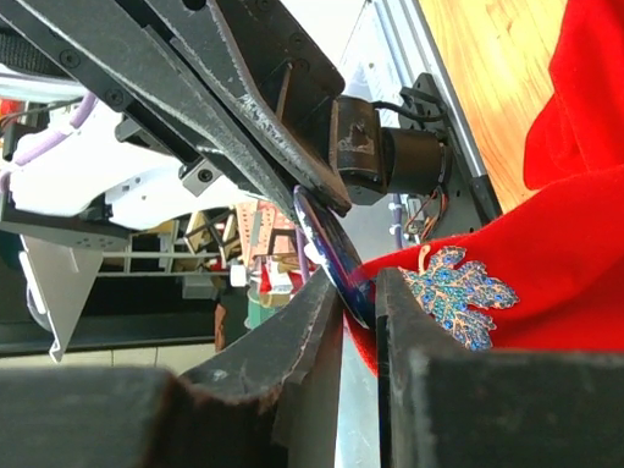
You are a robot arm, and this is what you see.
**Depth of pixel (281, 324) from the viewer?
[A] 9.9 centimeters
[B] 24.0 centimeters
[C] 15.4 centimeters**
A

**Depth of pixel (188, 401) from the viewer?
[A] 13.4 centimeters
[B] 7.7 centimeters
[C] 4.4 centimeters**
C

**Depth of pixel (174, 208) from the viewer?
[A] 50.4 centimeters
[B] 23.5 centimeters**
A

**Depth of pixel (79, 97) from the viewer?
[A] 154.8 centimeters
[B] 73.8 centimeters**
B

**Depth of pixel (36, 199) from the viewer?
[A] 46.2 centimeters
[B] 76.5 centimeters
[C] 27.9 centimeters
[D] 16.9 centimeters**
A

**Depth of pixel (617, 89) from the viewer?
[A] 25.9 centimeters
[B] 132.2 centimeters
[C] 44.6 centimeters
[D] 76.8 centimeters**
A

